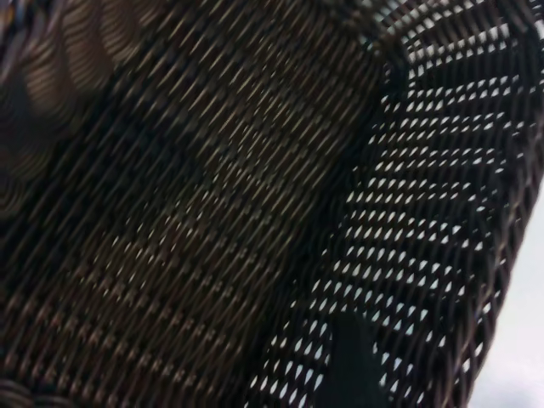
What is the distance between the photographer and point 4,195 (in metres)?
0.222

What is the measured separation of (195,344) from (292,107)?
17.0cm

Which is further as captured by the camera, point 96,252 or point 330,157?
point 330,157

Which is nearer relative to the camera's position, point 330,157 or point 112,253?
point 112,253

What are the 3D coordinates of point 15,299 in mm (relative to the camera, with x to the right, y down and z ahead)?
(-132, 54, 223)

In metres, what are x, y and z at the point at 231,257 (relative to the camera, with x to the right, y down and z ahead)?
(-0.029, 0.042, 0.283)

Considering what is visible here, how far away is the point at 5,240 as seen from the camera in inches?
8.78

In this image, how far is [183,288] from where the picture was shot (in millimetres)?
266

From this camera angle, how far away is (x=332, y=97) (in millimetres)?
327

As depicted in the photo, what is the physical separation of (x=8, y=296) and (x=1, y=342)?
2.2 centimetres

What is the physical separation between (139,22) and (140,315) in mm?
171

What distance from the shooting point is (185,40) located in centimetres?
27.7

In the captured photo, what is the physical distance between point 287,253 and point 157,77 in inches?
5.54

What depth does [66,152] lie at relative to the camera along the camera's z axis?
9.42 inches

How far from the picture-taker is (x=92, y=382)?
0.774 ft

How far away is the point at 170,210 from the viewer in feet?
0.871

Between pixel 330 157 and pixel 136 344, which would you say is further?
pixel 330 157
